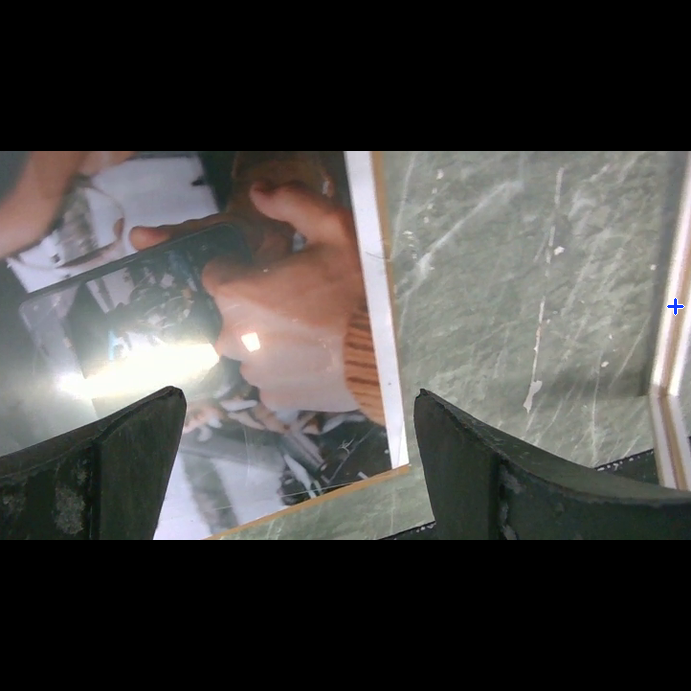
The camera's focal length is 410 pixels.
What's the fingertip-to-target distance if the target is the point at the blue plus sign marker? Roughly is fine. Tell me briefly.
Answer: About 43 cm straight-line.
